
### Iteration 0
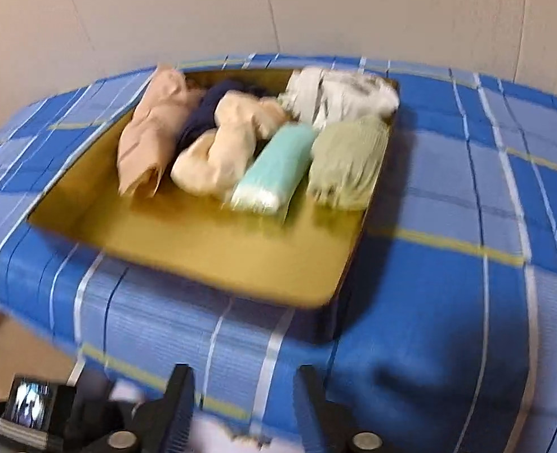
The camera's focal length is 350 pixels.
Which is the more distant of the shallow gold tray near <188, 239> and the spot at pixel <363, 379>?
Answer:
shallow gold tray near <188, 239>
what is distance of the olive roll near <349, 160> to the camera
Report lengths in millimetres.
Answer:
241
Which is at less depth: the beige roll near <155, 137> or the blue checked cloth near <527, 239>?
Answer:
blue checked cloth
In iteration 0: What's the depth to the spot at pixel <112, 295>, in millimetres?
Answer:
241
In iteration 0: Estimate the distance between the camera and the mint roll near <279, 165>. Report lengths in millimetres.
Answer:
270

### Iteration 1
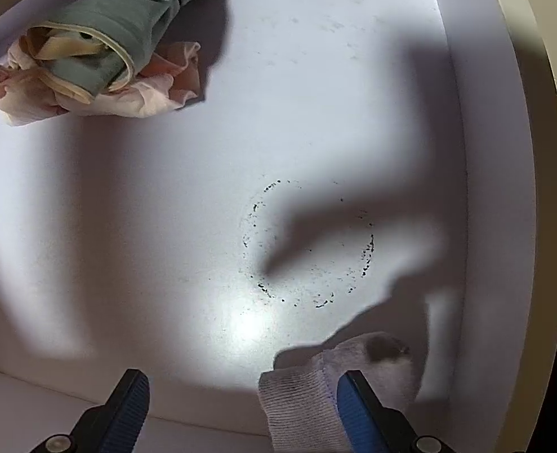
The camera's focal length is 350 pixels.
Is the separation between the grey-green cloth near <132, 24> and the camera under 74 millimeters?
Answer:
Nope
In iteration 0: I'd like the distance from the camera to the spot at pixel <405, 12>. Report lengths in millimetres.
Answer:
427
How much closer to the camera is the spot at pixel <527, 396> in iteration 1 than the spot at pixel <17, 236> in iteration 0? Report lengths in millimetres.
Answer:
187
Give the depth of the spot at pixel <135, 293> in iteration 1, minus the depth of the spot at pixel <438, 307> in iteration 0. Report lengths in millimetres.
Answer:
61
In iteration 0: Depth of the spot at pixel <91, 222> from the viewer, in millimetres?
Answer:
309
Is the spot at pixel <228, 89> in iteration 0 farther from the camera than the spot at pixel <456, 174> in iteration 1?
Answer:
Yep
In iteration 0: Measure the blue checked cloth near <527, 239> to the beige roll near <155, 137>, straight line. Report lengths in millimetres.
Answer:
343
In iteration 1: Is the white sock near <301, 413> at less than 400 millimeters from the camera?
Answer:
Yep
